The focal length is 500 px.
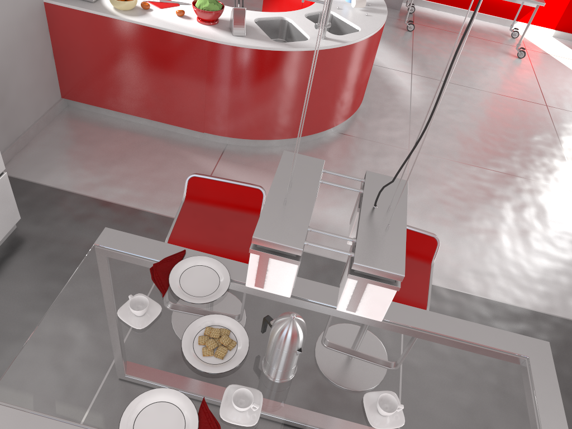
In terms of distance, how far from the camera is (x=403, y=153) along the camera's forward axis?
14.2ft

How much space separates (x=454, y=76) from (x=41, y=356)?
5.26 meters

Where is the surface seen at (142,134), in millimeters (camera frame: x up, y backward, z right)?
(636, -3961, -1146)

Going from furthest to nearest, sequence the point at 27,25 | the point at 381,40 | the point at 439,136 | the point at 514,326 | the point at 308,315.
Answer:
1. the point at 381,40
2. the point at 439,136
3. the point at 27,25
4. the point at 514,326
5. the point at 308,315

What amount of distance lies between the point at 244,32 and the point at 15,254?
209 cm

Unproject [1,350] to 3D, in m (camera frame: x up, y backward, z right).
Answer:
(-0.69, -2.51, -1.44)

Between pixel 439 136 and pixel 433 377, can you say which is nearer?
pixel 433 377

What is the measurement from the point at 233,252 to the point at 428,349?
0.95 m

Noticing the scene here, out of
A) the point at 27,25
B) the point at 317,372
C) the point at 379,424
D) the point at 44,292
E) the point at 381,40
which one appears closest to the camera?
the point at 379,424

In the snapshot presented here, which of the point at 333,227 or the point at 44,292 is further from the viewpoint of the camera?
the point at 333,227

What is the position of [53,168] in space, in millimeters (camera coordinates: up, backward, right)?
(324, -3525, -1656)

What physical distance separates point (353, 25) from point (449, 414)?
10.7 feet

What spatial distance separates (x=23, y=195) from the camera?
3.30m

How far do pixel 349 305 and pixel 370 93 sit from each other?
14.0ft

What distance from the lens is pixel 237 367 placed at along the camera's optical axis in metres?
1.55

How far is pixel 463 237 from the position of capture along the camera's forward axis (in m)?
3.65

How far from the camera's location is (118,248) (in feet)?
5.96

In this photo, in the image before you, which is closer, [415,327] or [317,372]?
[317,372]

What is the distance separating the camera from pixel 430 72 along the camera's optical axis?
5.55m

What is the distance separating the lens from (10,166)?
11.4ft

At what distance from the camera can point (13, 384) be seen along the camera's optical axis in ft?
4.62

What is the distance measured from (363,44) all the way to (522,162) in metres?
1.87

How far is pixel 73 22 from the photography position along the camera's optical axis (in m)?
3.54
